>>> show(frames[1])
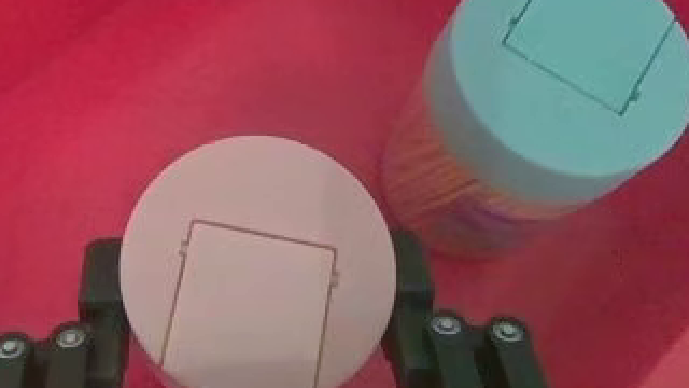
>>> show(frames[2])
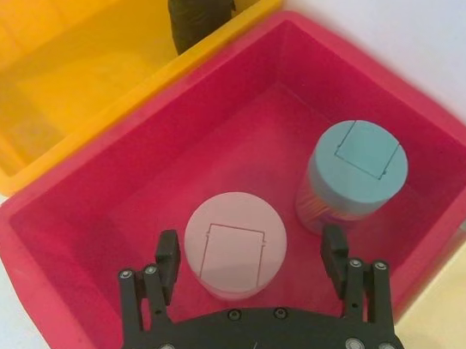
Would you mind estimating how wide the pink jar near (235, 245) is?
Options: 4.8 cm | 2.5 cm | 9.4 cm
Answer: 4.8 cm
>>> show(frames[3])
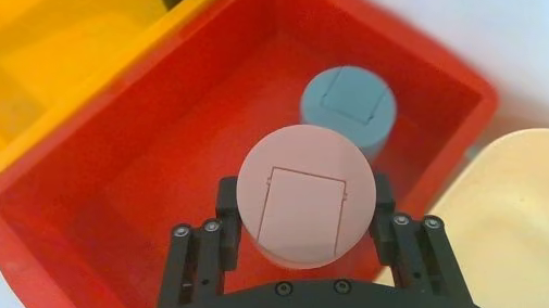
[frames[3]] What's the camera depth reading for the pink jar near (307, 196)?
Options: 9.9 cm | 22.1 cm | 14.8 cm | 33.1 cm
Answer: 14.8 cm
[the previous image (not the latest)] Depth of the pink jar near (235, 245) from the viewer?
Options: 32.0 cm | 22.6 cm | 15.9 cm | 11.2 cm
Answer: 15.9 cm
